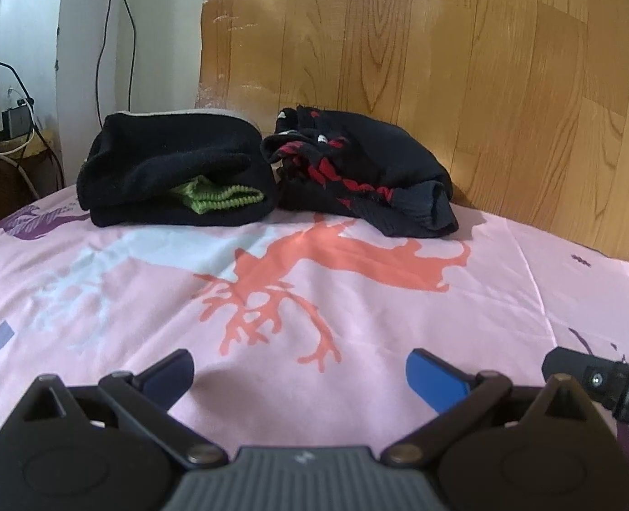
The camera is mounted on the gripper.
Q1. For my depth test, please say which of the spot at pixel column 231, row 202 and the spot at pixel column 576, row 118 is the farther object.
A1. The spot at pixel column 576, row 118.

Q2. What's the distance from my viewpoint to the spot at pixel column 359, row 348?
A2. Around 17.6 cm.

Q3. What's the distance to the spot at pixel column 443, row 277 from the camera position?
A3. Around 25.3 cm.

Q4. Along the viewing direction, how far away is the spot at pixel column 535, row 142?
A4. Around 39.1 cm.

Q5. Find the distance between the spot at pixel column 467, row 286 and the camera.
A5. Around 24.4 cm.

Q6. What's the distance between the spot at pixel column 178, row 312 and the spot at pixel column 576, row 118?
A6. Around 54.6 cm.

Q7. Does the spot at pixel column 178, row 312 lie beyond 10 cm of the camera?
A7. Yes.

